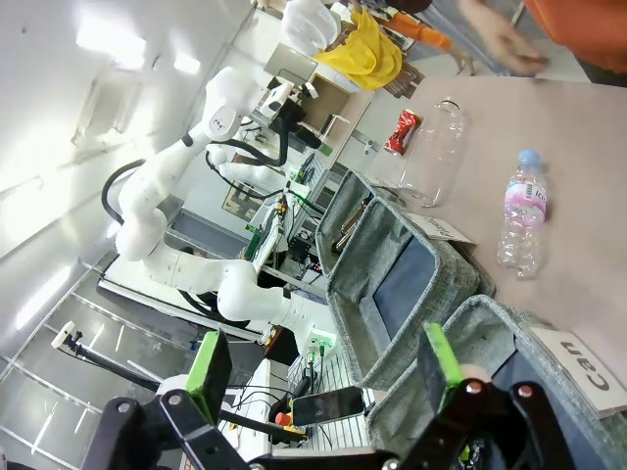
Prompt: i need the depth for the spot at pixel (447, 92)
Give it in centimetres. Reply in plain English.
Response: The spot at pixel (447, 92) is at a depth of 78.7 centimetres.

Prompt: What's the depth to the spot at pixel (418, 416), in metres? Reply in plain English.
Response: The distance from the camera to the spot at pixel (418, 416) is 0.402 metres.

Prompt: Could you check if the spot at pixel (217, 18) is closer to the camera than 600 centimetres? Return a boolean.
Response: true

